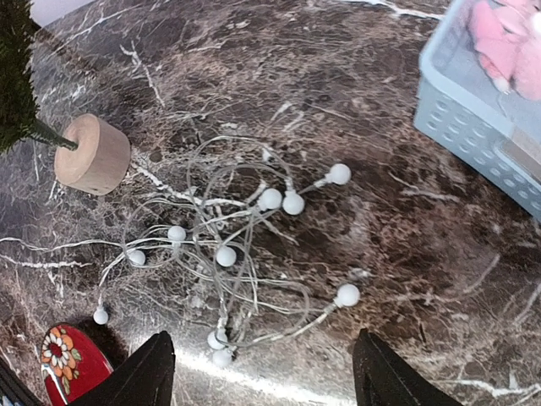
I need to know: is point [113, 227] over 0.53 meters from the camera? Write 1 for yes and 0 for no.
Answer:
0
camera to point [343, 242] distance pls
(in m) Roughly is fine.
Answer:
0.21
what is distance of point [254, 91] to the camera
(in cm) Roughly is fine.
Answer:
26
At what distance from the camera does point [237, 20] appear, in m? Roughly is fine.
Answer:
0.28
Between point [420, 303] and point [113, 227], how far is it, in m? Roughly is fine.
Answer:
0.29
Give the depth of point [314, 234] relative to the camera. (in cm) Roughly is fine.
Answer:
21
